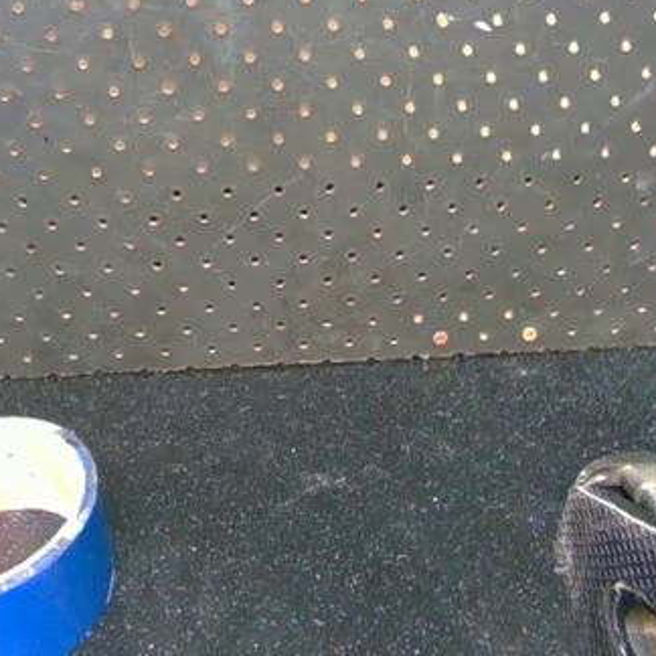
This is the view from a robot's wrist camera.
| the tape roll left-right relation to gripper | left |
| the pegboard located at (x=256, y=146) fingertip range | 241 mm |
